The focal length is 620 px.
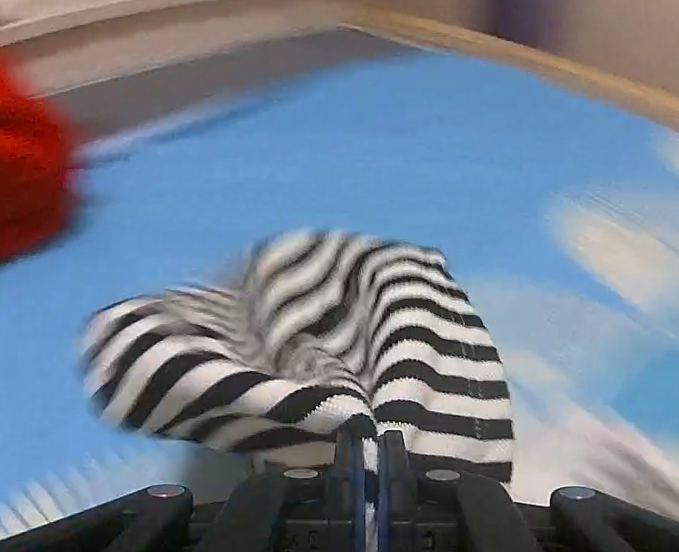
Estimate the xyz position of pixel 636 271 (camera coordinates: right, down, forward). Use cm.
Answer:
(28.6, -0.6, 54.8)

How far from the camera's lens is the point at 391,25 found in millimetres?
1252

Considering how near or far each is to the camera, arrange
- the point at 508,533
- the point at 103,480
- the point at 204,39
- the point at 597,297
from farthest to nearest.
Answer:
the point at 204,39 > the point at 597,297 > the point at 103,480 > the point at 508,533

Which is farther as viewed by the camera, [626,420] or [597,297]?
[597,297]

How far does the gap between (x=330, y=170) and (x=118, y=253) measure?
0.266 m

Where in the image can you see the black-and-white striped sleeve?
(306,355)

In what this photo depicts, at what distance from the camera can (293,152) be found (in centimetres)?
74.9

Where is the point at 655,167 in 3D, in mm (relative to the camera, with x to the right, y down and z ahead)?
(415, -147, 732)

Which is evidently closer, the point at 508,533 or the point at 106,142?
the point at 508,533

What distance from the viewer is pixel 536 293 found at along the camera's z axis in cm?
52.1

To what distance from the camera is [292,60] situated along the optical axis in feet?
3.470

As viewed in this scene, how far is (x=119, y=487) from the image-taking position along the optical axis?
1.167 ft

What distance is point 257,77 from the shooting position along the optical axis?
3.202 ft

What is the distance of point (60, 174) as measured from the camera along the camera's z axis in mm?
538

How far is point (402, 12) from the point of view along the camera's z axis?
4.498 ft

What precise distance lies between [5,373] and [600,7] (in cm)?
129.6

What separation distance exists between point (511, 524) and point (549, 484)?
0.303 m

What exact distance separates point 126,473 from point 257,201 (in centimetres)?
35.3
